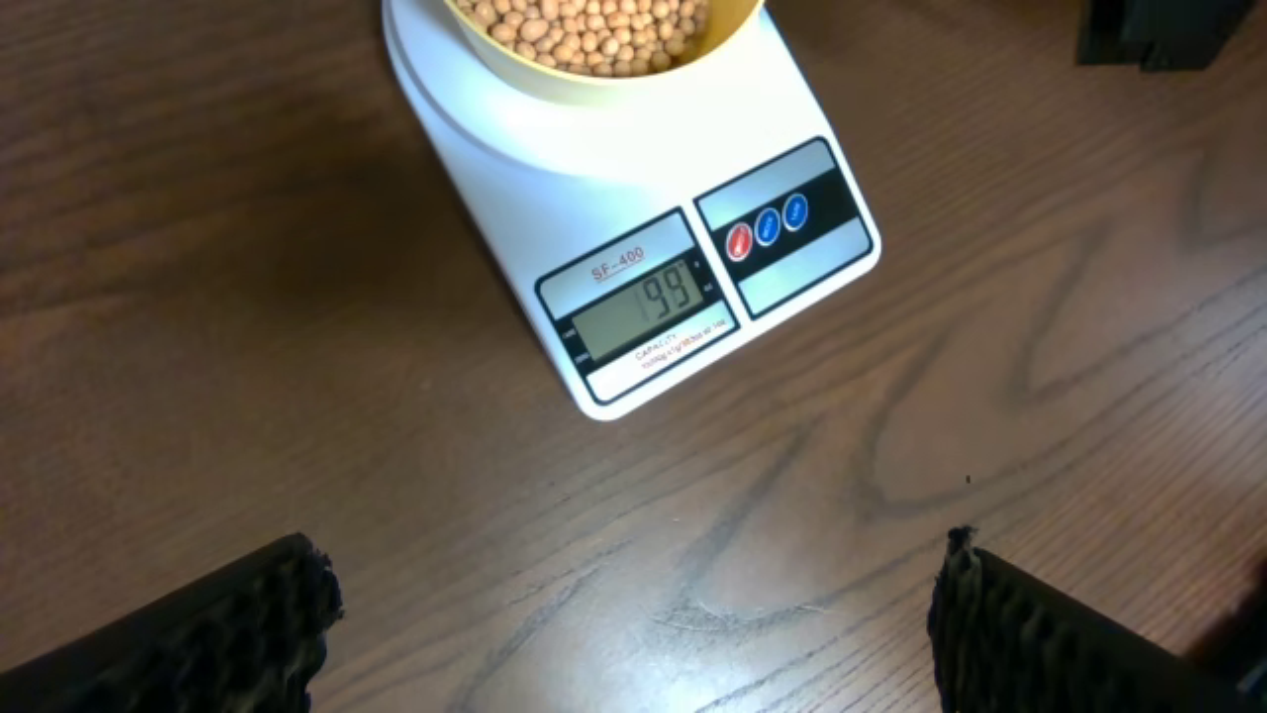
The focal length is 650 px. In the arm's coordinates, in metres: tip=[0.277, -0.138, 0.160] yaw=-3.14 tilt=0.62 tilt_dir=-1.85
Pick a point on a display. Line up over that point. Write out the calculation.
Display: at (662, 296)
Where the gripper would land: (553, 497)
Offset right in the picture ≈ 0.038 m
Offset up in the picture ≈ 0.079 m
Picture right, in the arm's axes = (cos(yaw), sin(yaw)) = (cos(-3.14), sin(-3.14)) = (-1.000, -0.002)
Picture up, in the arm's axes = (-sin(yaw), cos(yaw)) = (0.002, -1.000)
Move = offset right · picture right + offset up · picture up = 0.038 · (-1.000, -0.002) + 0.079 · (0.002, -1.000) = (-0.038, -0.079) m
Target = tip + move = (0.277, -0.138) + (-0.038, -0.079) = (0.239, -0.217) m
Distance to move = √((-0.038)² + (-0.079)²) = 0.088 m
Lined up before moving (within 0.02 m)? 0.088 ≥ 0.02, so no
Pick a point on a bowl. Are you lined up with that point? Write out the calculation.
Bowl: at (551, 86)
Where the gripper would land: (553, 497)
Offset right in the picture ≈ -0.010 m
Offset up in the picture ≈ 0.131 m
Picture right, in the arm's axes = (cos(yaw), sin(yaw)) = (cos(-3.14), sin(-3.14)) = (-1.000, -0.002)
Picture up, in the arm's axes = (-sin(yaw), cos(yaw)) = (0.002, -1.000)
Move = offset right · picture right + offset up · picture up = -0.010 · (-1.000, -0.002) + 0.131 · (0.002, -1.000) = (0.010, -0.131) m
Target = tip + move = (0.277, -0.138) + (0.010, -0.131) = (0.287, -0.269) m
Distance to move = √(0.010² + (-0.131)²) = 0.131 m
Lined up (within 0.02 m)? 0.131 ≥ 0.02, so no
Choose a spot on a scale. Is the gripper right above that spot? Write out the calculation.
Scale: at (670, 236)
Where the gripper would land: (553, 497)
Offset right in the picture ≈ 0.040 m
Offset up in the picture ≈ 0.102 m
Picture right, in the arm's axes = (cos(yaw), sin(yaw)) = (cos(-3.14), sin(-3.14)) = (-1.000, -0.002)
Picture up, in the arm's axes = (-sin(yaw), cos(yaw)) = (0.002, -1.000)
Move = offset right · picture right + offset up · picture up = 0.040 · (-1.000, -0.002) + 0.102 · (0.002, -1.000) = (-0.040, -0.102) m
Target = tip + move = (0.277, -0.138) + (-0.040, -0.102) = (0.237, -0.240) m
Distance to move = √((-0.040)² + (-0.102)²) = 0.110 m
Lined up (within 0.02 m)? 0.110 ≥ 0.02, so no
